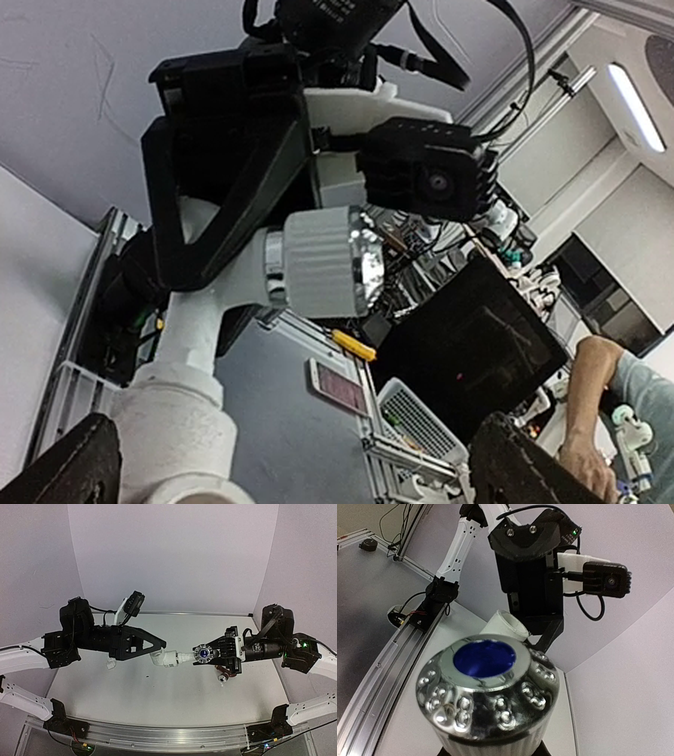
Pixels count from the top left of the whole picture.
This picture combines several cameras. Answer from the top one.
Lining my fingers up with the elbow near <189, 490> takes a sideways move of 2.5 centimetres to the left.
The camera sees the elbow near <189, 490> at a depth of 9.7 centimetres.
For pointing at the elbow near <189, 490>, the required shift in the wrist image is down.
